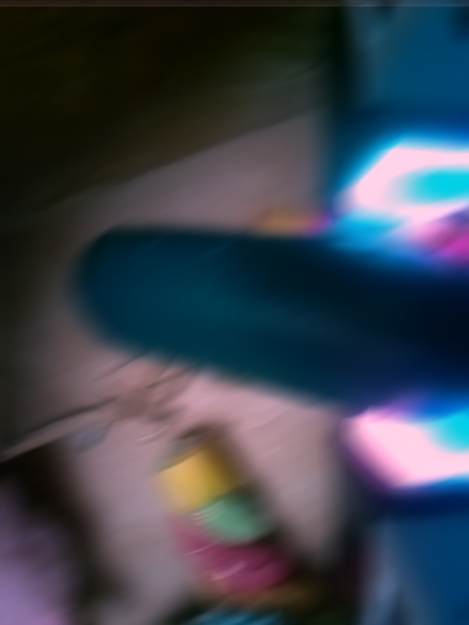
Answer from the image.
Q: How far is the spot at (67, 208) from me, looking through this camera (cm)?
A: around 8.5 cm
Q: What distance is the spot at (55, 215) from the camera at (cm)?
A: around 8.5 cm
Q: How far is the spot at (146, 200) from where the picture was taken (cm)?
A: around 8.2 cm
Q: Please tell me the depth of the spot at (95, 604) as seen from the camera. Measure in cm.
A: around 8.2 cm
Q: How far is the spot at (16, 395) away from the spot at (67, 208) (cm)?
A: around 5.3 cm
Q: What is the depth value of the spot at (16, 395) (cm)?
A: around 8.4 cm
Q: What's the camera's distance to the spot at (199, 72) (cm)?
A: around 8.0 cm
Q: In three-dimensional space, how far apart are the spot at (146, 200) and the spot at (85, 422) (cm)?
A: around 6.0 cm
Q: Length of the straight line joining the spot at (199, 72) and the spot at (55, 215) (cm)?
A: around 5.4 cm
